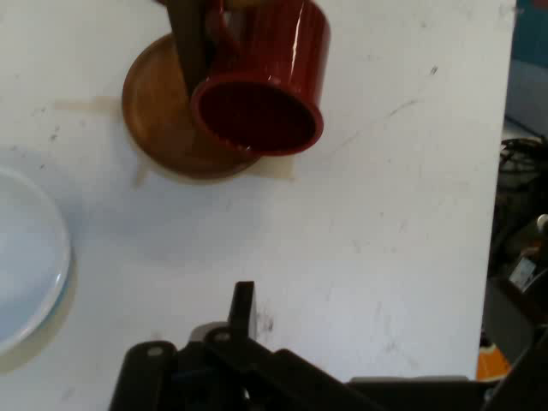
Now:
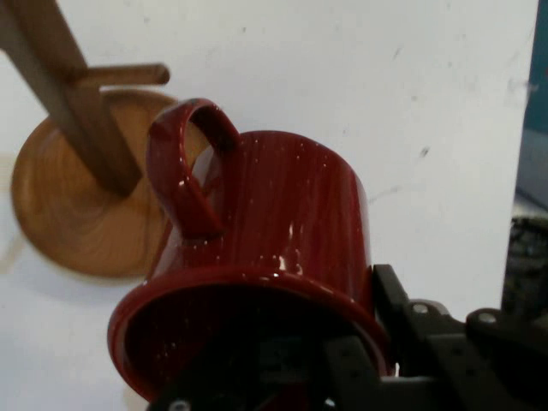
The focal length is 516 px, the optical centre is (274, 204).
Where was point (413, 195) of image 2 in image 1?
[424, 104]
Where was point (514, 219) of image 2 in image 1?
[505, 141]
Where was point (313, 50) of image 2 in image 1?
out of view
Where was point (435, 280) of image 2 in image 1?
[444, 168]
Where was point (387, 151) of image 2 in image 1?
[402, 70]
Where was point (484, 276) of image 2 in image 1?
[482, 164]
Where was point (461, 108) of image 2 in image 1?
[461, 32]
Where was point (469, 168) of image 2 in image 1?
[469, 80]
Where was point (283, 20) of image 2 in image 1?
out of view
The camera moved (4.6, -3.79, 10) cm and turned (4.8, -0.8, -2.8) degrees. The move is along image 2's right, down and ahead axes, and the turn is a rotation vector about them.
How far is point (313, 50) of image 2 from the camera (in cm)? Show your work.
Match in image 1: out of view, so can't triangulate
Depth by eye ≈ 44.1 cm
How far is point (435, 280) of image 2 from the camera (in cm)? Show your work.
Match in image 1: (444, 168)
Lens distortion: small
With the camera's turn undone = (444, 168) rotated by (-4.8, 0.8, 2.8) degrees = (452, 220)
Disparity in y = 220 − 280 = -60 px
Pixels from centre = 220 − 204 = 16 px
Depth = (focal length × move down − pixels from centre × move ahead) ÷ disparity = (516 × (-3.79) − 16 × 10) ÷ (-60) = (-1955.64 − 160) ÷ (-60) = -2115.64 ÷ (-60) = 35.3 cm
